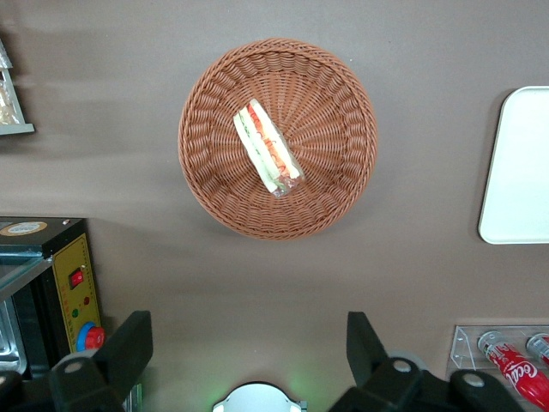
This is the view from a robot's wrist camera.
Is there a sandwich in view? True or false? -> True
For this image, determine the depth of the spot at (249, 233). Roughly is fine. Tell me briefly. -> Roughly 0.53 m from the viewpoint.
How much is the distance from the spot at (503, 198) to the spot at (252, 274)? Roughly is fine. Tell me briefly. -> Roughly 0.46 m.
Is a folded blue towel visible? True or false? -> False
